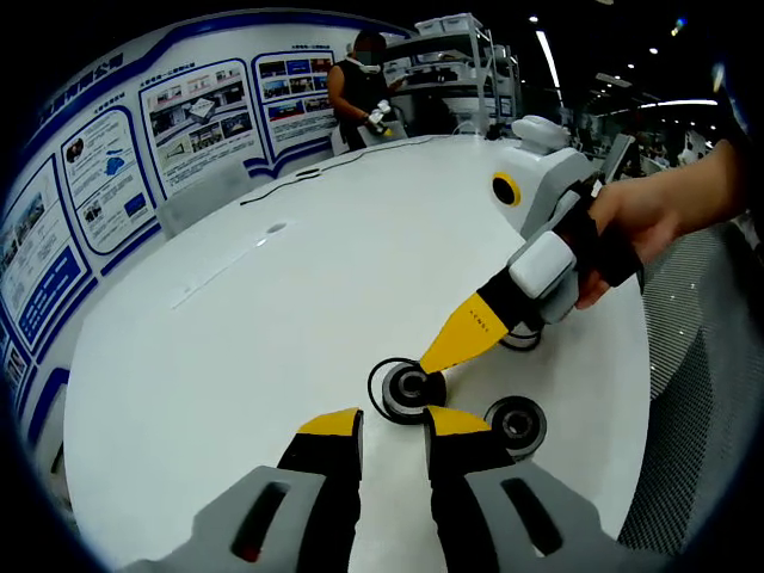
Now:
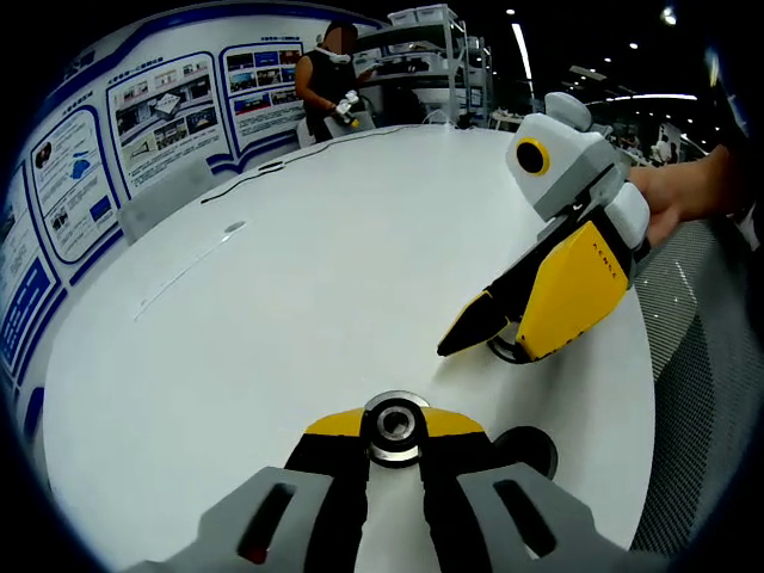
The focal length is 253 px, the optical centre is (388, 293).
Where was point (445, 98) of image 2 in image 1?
[475, 108]
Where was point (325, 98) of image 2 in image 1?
[357, 107]
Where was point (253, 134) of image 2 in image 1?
[288, 140]
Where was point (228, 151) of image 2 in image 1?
[263, 155]
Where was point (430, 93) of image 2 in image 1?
[460, 103]
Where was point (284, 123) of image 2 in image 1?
[318, 130]
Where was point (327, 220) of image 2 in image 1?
[359, 226]
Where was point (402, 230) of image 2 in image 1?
[426, 237]
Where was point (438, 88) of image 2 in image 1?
[468, 98]
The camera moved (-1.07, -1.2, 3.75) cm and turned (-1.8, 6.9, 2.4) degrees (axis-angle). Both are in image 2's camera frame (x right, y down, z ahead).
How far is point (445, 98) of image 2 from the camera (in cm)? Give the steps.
In image 1: (475, 108)
Lens distortion: too large to triangulate
Estimated depth ≈ 228.6 cm
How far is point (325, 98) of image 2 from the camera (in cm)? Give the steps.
In image 1: (357, 107)
Lens distortion: too large to triangulate
Estimated depth ≈ 113.7 cm
